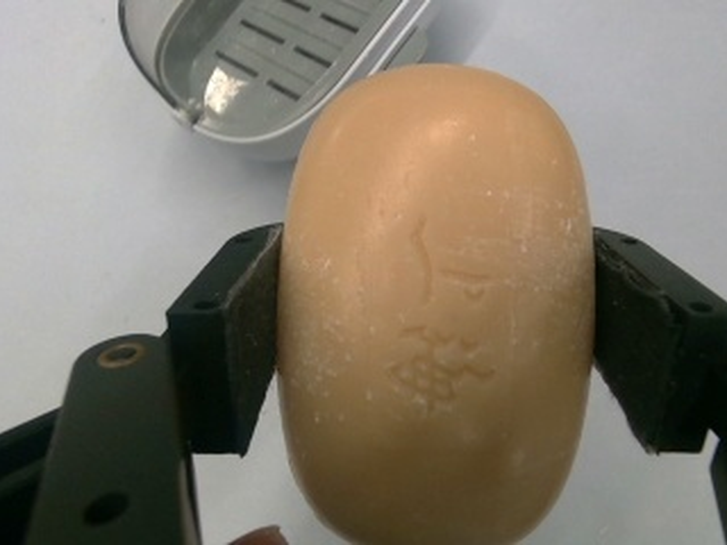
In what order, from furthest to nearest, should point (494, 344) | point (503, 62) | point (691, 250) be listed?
point (503, 62)
point (691, 250)
point (494, 344)

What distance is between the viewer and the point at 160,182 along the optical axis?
226 mm

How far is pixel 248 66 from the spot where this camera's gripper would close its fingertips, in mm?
127

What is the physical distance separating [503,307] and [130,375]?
0.056 meters

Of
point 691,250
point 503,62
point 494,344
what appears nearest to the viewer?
point 494,344

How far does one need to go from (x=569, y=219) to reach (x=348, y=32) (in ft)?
0.454

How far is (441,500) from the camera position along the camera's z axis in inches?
3.14

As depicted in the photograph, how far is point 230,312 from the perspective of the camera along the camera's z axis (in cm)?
7.5

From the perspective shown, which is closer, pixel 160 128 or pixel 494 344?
pixel 494 344

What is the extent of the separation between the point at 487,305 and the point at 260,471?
0.158m

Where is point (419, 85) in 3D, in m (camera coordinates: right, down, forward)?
(0.010, -0.034, 0.089)

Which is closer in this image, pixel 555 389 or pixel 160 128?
pixel 555 389

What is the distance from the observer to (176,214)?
0.732 feet

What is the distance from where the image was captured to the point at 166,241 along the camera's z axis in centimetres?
22.2

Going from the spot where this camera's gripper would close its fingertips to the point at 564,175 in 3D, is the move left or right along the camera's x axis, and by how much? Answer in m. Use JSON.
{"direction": "right", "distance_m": 0.023}

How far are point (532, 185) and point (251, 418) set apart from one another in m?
0.062

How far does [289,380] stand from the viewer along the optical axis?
8.8cm

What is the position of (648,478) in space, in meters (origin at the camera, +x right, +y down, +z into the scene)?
(0.111, 0.080, 0.183)

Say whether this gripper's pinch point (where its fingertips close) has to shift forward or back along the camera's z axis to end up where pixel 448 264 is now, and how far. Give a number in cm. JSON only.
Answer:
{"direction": "back", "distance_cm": 2.9}

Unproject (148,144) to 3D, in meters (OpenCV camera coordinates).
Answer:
(-0.096, -0.058, 0.230)

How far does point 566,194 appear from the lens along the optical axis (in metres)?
0.085

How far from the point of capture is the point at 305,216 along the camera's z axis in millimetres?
88

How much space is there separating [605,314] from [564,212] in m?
0.022

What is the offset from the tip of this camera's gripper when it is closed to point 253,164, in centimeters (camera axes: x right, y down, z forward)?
(-6.1, -4.3, 11.5)

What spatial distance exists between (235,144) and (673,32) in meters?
0.191

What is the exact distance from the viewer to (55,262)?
8.92 inches

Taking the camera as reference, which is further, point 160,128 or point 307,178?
point 160,128
